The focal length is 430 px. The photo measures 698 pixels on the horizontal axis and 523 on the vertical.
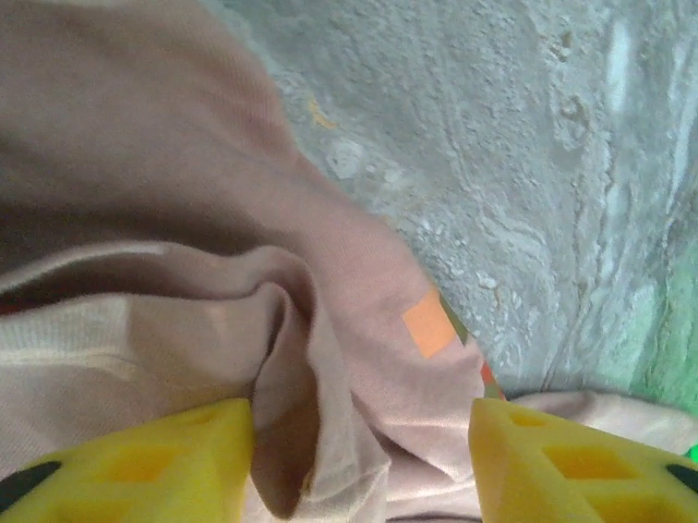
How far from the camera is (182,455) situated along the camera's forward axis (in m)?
0.067

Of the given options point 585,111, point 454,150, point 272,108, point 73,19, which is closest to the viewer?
point 73,19

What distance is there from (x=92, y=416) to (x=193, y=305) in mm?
33

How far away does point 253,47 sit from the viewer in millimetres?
92

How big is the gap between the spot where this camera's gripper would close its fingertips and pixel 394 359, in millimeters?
32

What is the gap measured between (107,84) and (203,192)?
0.087 ft

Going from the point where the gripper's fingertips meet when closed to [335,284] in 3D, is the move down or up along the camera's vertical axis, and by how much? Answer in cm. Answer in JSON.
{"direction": "up", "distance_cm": 2.9}

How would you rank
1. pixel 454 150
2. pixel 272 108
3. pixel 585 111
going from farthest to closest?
pixel 585 111 > pixel 454 150 > pixel 272 108

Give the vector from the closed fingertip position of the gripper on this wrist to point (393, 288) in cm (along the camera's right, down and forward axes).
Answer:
(0.9, -2.8, 2.4)

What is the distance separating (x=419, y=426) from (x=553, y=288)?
100 millimetres

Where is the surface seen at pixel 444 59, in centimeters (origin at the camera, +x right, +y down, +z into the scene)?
(2.5, -5.5, 11.6)

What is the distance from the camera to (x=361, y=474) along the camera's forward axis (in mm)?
97

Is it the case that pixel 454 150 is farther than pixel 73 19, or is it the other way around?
pixel 454 150

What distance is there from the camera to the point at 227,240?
94mm

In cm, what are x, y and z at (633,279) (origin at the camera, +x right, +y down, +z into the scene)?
(15.1, 0.9, 22.9)

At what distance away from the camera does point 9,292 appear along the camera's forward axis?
2.94 inches

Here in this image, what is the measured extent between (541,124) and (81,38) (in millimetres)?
133

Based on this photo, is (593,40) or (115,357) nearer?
(115,357)

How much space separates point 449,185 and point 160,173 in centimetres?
8.6

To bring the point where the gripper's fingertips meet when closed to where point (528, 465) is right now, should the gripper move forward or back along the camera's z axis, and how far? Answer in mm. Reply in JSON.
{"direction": "back", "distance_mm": 29}

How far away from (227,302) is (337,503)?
50 millimetres

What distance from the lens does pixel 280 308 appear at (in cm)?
9.1

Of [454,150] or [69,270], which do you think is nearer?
[69,270]

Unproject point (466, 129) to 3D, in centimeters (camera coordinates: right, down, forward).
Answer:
(3.4, -4.0, 13.0)

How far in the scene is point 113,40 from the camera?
79 millimetres

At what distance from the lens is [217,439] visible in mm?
74

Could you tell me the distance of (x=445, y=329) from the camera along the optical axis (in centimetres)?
13.1
